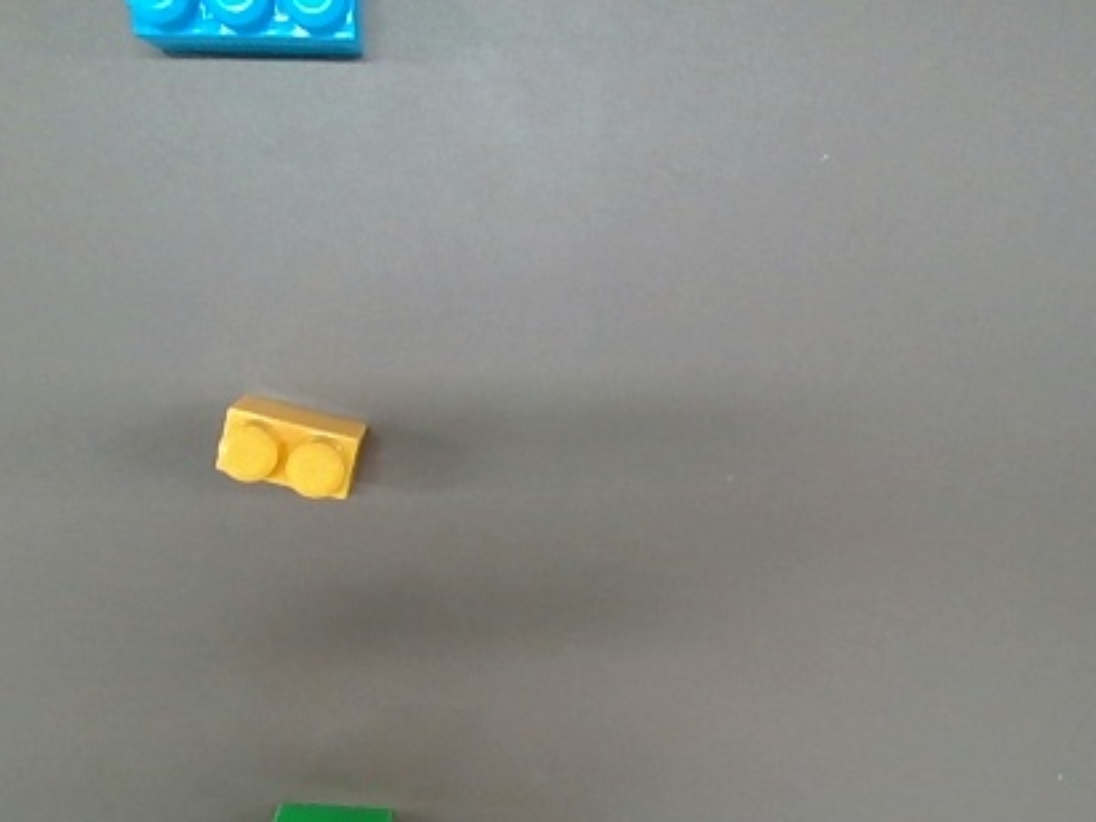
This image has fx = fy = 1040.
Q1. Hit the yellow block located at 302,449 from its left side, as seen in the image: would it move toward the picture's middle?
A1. yes

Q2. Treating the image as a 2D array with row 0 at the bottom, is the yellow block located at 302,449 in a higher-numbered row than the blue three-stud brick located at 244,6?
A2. no

